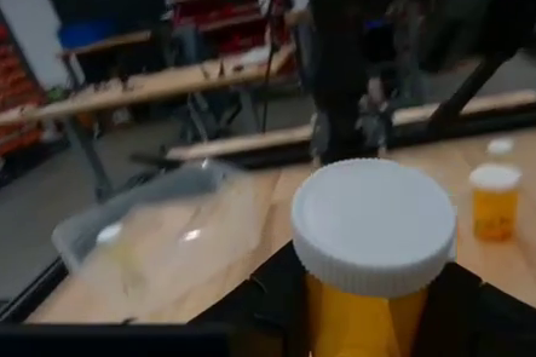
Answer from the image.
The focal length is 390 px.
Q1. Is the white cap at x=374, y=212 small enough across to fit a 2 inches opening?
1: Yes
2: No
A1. 1: Yes

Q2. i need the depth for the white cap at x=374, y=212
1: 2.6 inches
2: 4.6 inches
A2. 1: 2.6 inches

